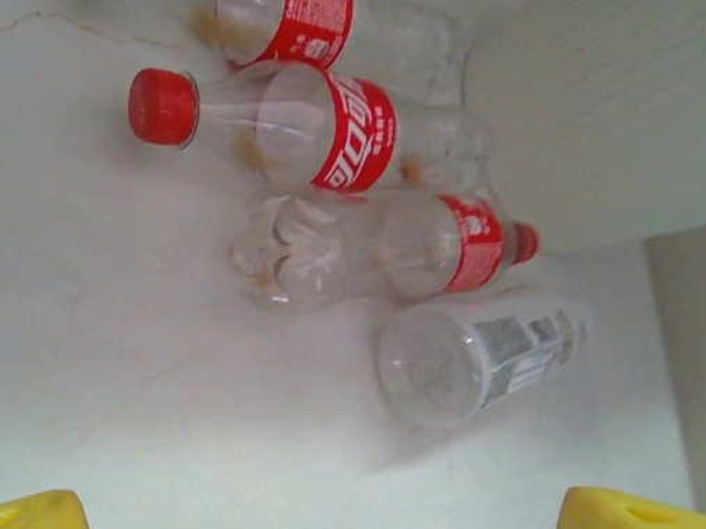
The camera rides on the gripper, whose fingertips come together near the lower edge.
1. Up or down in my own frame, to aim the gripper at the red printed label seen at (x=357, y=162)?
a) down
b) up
b) up
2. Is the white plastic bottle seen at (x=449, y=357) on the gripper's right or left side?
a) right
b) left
a) right
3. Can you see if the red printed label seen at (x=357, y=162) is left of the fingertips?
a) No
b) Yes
a) No
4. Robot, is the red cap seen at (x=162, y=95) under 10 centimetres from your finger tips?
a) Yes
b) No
b) No
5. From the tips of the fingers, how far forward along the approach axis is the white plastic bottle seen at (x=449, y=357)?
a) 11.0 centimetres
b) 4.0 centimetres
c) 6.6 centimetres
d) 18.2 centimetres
d) 18.2 centimetres
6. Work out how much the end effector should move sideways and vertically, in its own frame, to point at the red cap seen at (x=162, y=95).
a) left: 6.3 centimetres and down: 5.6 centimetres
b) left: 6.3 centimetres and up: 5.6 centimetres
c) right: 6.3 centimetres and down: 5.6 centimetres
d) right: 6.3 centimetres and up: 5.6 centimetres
b) left: 6.3 centimetres and up: 5.6 centimetres
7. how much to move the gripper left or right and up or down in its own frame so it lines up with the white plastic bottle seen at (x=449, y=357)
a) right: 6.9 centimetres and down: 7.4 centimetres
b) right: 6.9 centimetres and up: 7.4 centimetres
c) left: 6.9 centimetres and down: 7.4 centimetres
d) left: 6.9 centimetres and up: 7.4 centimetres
a) right: 6.9 centimetres and down: 7.4 centimetres
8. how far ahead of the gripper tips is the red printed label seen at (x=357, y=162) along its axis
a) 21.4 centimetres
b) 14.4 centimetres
a) 21.4 centimetres
